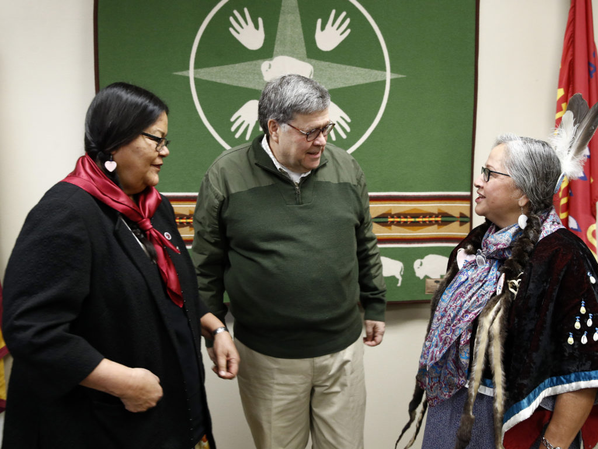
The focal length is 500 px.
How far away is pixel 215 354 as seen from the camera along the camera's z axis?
1503mm

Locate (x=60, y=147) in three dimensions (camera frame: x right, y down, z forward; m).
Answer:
(-1.07, -0.34, 2.22)

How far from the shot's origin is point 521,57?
2.42 m

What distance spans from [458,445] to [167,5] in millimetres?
2027

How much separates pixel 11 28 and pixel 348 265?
1763 millimetres

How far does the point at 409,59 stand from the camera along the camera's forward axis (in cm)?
229

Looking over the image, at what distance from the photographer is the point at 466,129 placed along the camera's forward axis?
7.71 feet

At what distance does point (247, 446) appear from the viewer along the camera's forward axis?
2.52 meters

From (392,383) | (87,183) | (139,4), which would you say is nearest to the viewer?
(87,183)

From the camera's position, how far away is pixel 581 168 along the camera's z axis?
1520 millimetres

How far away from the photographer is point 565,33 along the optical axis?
2.40 metres

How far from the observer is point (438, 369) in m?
1.56

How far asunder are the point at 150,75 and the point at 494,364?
1.77m

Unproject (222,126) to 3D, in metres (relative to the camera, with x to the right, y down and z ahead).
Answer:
(-0.35, -0.44, 2.24)

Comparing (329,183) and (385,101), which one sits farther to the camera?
(385,101)

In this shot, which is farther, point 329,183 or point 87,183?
point 329,183

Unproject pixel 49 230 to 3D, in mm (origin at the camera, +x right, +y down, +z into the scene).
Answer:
(-508, 13, 1011)

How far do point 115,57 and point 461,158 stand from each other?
163 cm

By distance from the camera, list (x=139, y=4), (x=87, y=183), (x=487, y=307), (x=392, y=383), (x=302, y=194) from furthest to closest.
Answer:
(x=392, y=383)
(x=139, y=4)
(x=302, y=194)
(x=487, y=307)
(x=87, y=183)

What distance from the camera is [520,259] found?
4.58 feet

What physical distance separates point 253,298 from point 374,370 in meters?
1.14

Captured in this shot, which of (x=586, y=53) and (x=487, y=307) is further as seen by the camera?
(x=586, y=53)

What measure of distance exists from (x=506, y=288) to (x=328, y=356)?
67cm
